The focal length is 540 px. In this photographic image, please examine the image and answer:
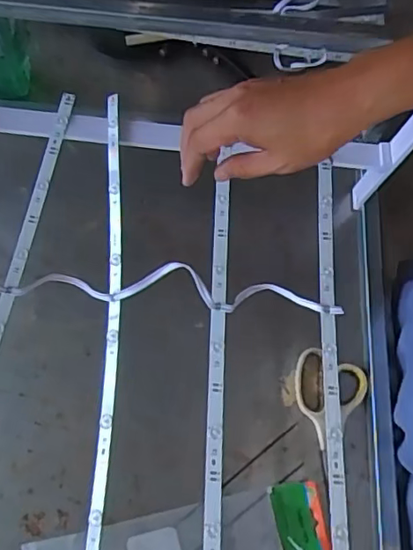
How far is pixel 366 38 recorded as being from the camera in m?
0.53

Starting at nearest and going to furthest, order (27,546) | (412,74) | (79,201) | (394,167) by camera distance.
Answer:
(412,74)
(27,546)
(394,167)
(79,201)

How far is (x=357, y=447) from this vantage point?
608mm

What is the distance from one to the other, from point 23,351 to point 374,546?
416 mm

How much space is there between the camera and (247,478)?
58.2 centimetres

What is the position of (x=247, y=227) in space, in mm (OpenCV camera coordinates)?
(54, -65, 737)

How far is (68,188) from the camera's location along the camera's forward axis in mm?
648

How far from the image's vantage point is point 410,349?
57.9 centimetres

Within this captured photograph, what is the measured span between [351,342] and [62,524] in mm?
364

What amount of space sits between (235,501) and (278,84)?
408 mm

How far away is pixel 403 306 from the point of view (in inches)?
24.46

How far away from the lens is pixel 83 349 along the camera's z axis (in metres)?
0.60

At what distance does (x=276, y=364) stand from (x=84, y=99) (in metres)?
0.43

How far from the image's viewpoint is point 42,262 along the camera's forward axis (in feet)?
2.04

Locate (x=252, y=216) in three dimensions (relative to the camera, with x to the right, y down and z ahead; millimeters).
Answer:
(61, -79, 732)

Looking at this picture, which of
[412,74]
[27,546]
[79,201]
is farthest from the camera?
[79,201]

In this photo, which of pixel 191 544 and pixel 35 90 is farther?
pixel 35 90

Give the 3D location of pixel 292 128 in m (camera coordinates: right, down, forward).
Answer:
(0.063, -0.108, 0.395)

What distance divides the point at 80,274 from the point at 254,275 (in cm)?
24.9

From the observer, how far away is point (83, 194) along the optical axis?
0.65m

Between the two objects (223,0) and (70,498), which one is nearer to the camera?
(70,498)

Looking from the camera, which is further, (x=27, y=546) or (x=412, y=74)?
(x=27, y=546)

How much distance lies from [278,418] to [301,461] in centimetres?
4.7
